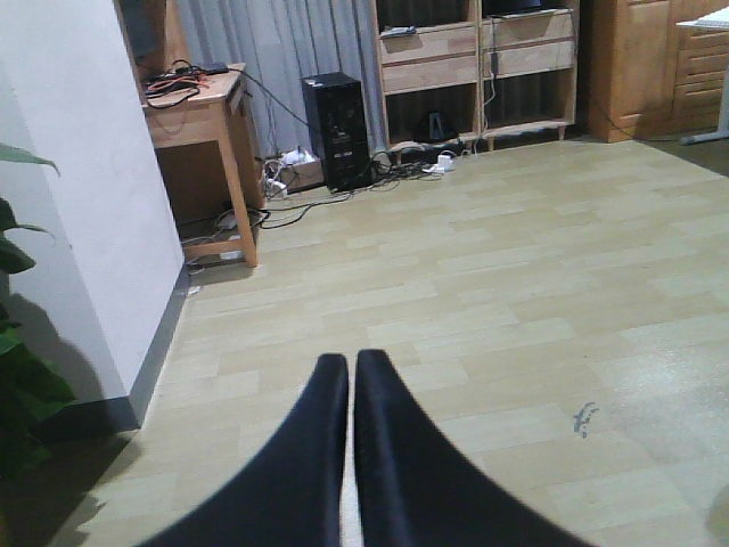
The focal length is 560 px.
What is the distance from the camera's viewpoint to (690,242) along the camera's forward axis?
7.016 ft

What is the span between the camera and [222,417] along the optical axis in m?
1.551

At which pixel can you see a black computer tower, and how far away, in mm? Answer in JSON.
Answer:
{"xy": [340, 128], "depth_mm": 3078}

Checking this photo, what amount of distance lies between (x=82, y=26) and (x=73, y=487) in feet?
4.064

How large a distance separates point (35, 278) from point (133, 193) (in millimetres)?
551

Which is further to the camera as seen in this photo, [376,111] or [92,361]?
[376,111]

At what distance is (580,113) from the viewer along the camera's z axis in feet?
11.995

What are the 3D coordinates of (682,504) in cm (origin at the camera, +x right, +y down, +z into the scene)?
(65.7, 50.6, 113.9)

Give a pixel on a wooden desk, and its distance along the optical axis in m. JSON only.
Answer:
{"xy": [199, 114], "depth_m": 2.155}

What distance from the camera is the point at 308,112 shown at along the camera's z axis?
336.4cm

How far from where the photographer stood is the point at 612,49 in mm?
3205

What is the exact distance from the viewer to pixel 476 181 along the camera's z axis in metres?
3.081

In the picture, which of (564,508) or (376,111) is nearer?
(564,508)

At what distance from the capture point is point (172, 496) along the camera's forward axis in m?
1.319

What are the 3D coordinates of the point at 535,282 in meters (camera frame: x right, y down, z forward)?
(0.647, 0.110, 2.016)

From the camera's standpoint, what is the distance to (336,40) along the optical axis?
134.79 inches

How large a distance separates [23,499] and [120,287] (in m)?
0.559

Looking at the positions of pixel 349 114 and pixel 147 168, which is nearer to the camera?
pixel 147 168

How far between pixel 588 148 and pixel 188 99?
237.4cm
